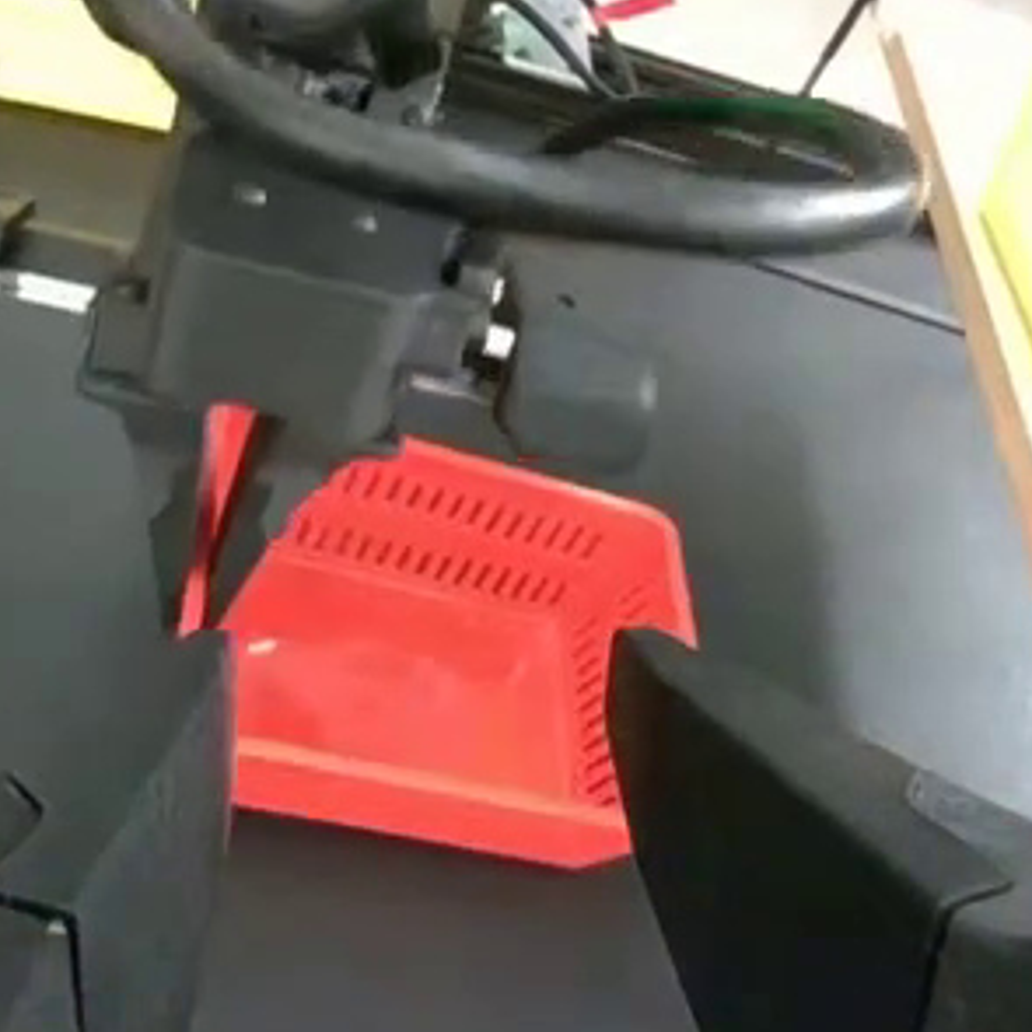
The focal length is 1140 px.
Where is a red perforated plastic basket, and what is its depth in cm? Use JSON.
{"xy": [446, 589], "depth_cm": 37.6}
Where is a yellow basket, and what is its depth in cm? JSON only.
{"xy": [36, 50], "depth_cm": 49.5}
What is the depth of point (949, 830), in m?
0.068
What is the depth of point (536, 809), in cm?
31.0
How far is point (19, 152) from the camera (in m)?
0.494
